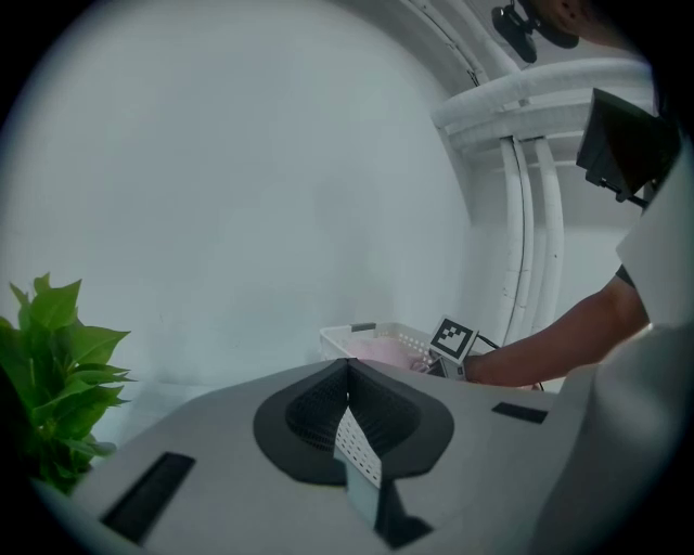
(1) Which one's further back, pixel (336, 172) or pixel (253, 227)?
Solution: pixel (336, 172)
(2) If you stretched a string from pixel (253, 227) straight to pixel (330, 231), how long would it be (m)?
Solution: 0.19m
(3) What is the depth value of pixel (465, 188) (m)?
Solution: 0.84m
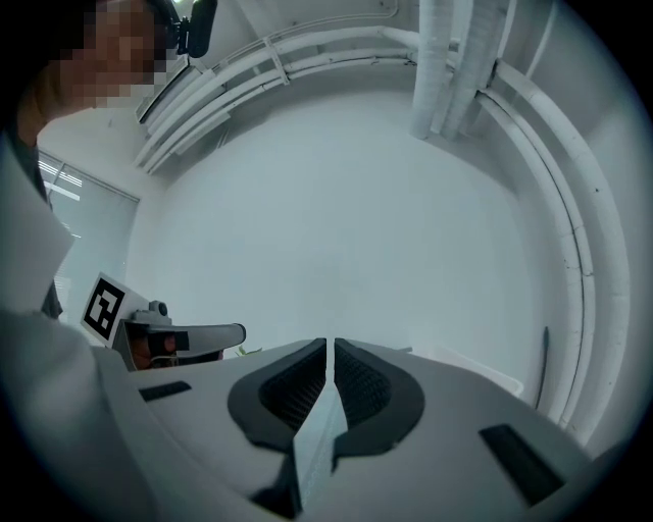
(4) Which one's further back, pixel (199, 348) or pixel (291, 289)?
Solution: pixel (291, 289)
(5) If you stretched a string from pixel (199, 348) straight to pixel (388, 300), how long would it be (m)?
Solution: 0.62m
(6) What is the depth value of pixel (268, 152) (m)?
Solution: 0.91m
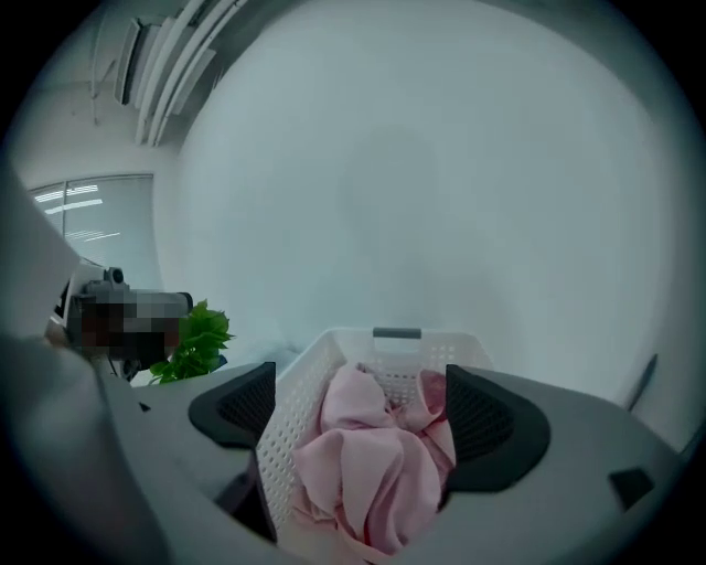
(7) Which one's further back, pixel (453, 160) or pixel (403, 315)?
Solution: pixel (403, 315)
(8) If you stretched a string from pixel (502, 283) straight to pixel (453, 160), how long would it be (m)?
Solution: 0.26m
(9) What is the depth value of pixel (430, 375) (m)?
Solution: 0.23m
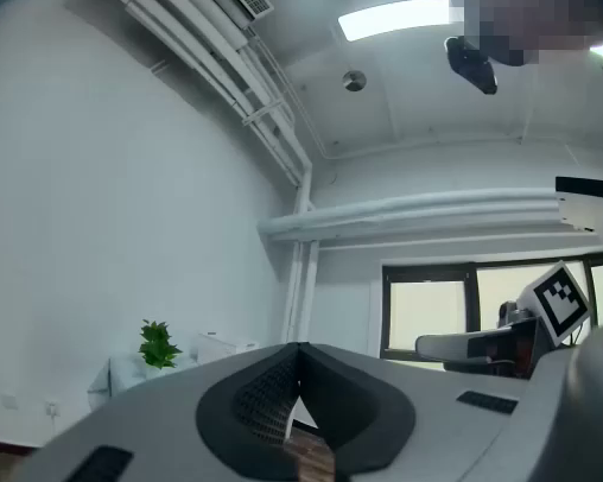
(10) Which one's further back, pixel (317, 148) or pixel (267, 115)?
Solution: pixel (317, 148)
(11) If you stretched a string from pixel (219, 285) straight to pixel (181, 243), how long would it be (m)?
Solution: 0.46m
(12) What is the depth value of pixel (303, 170) (m)?
Solution: 2.11m
